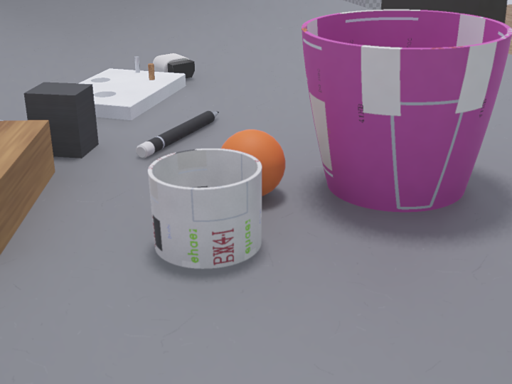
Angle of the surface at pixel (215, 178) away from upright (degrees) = 1
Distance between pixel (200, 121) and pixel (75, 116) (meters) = 0.10
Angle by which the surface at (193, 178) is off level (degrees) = 89
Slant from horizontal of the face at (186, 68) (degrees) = 90
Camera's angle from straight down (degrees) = 67
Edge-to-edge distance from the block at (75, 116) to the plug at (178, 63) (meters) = 0.17
